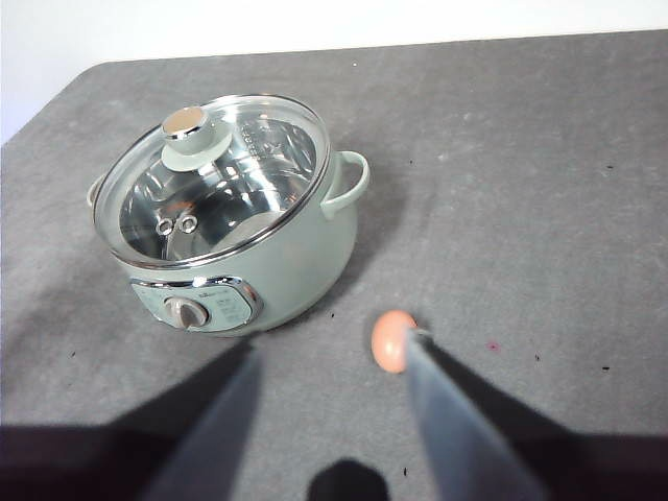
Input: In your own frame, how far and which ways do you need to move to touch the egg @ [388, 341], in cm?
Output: Move the gripper 4.1 cm right, 15.1 cm down and 23.7 cm forward.
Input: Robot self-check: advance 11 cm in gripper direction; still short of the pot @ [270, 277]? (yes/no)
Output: Yes.
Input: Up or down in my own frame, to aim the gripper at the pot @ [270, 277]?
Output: In the tool frame, the vertical direction toward the pot @ [270, 277] is down.
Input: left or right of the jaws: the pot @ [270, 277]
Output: The answer is left.
